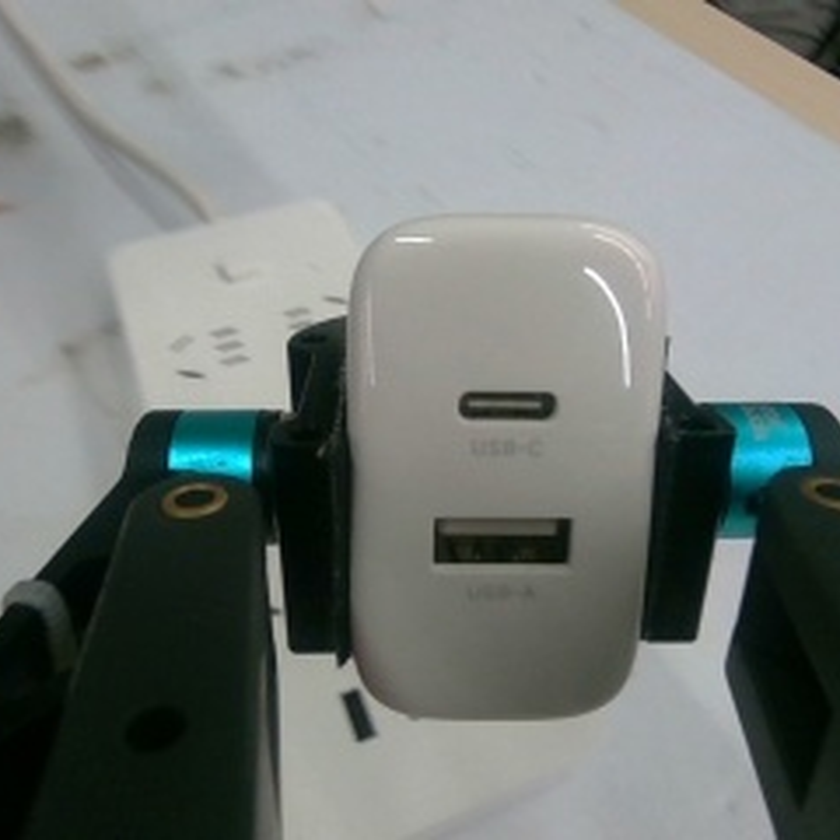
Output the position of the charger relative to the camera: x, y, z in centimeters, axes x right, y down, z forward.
(1.1, 0.6, 8.7)
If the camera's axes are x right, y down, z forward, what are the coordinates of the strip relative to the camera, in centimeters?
(-6.1, -4.1, 26.1)
